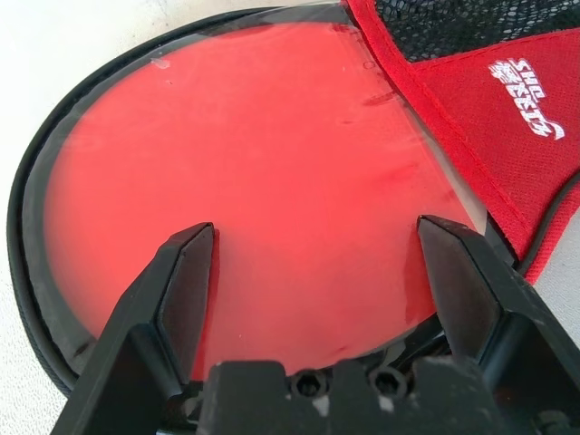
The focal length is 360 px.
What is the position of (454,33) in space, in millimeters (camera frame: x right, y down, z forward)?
(77, -87, 165)

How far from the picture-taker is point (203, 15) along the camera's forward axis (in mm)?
201

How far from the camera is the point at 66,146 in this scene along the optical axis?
0.146 m

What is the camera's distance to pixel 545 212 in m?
0.130

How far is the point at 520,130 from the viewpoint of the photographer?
14.2cm

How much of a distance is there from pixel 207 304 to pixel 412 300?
7.0 cm

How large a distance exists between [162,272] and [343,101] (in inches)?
4.16

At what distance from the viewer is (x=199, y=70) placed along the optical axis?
0.162 m

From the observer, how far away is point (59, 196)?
139 millimetres

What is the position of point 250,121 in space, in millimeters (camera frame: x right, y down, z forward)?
(-16, -41, 151)

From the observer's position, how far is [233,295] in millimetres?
124

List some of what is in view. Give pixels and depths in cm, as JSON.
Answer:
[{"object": "case", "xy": [54, 180], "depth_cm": 14.1}]

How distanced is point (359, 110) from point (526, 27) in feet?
0.296

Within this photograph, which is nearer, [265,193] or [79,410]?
[79,410]

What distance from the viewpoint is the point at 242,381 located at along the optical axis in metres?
0.062

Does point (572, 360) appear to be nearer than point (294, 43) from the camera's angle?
Yes

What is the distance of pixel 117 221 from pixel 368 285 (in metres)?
0.096
